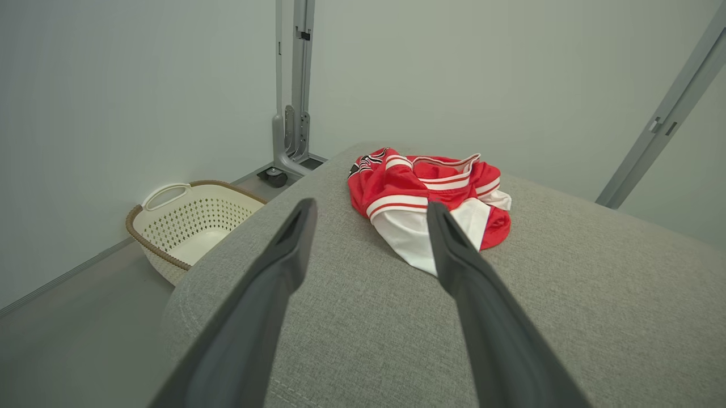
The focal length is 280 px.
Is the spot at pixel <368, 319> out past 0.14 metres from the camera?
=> yes
